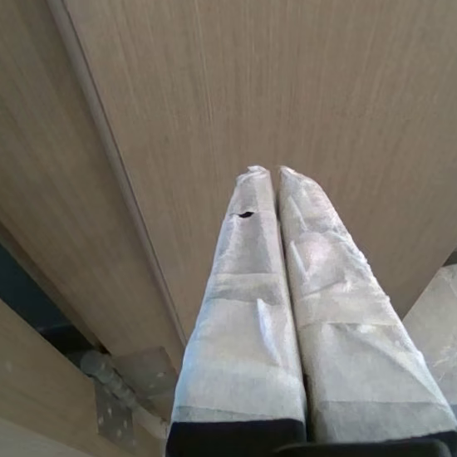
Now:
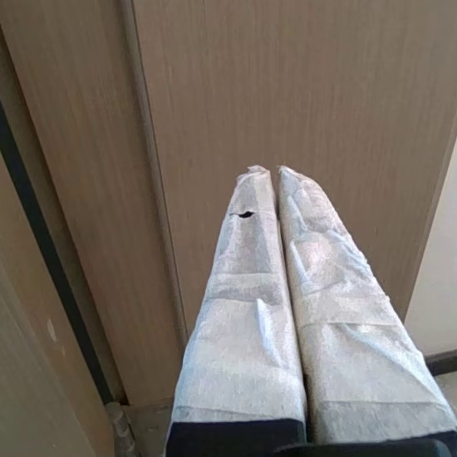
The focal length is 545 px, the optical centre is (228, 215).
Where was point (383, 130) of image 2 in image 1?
out of view
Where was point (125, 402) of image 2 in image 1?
[105, 352]
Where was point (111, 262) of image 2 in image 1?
[63, 243]
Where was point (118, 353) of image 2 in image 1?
[89, 317]
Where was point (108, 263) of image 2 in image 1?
[59, 244]
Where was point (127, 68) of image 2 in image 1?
[36, 0]
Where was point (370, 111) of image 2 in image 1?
out of view
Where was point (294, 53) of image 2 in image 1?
out of view
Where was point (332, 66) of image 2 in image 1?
out of view
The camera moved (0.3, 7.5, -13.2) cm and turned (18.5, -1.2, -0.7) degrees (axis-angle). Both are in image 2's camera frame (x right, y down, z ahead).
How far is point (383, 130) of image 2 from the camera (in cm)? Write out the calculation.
Same point in image 1: out of view, so can't triangulate
Estimated depth ≈ 34.3 cm
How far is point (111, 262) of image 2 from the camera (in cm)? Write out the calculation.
Same point in image 1: (63, 243)
Lens distortion: small
With the camera's turn undone = (63, 243) rotated by (-18.5, 1.2, 0.7) degrees = (63, 426)
Shift in y = 426 - 262 = 164 px
Pixels from centre = 426 - 215 = 211 px
Depth = (focal length × move down - pixels from centre × move ahead) / shift = (545 × 7.5 - 211 × (-13.2)) / 164 = (4087.5 - (-2785.2)) / 164 = 6872.7 / 164 = 41.9 cm
